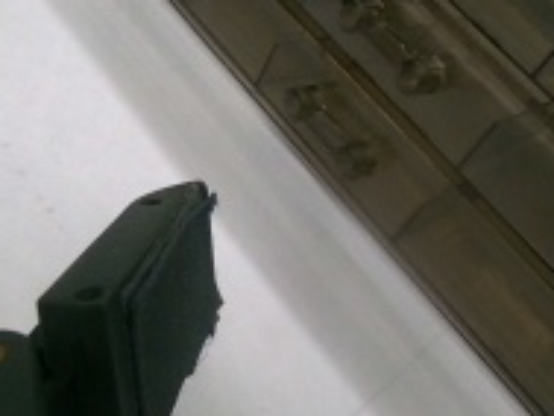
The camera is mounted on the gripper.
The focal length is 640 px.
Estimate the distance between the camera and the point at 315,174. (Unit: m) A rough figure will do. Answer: 0.21 m
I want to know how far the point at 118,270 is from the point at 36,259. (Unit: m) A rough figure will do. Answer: 0.08 m
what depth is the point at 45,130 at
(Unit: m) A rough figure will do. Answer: 0.18 m
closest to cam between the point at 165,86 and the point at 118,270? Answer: the point at 118,270
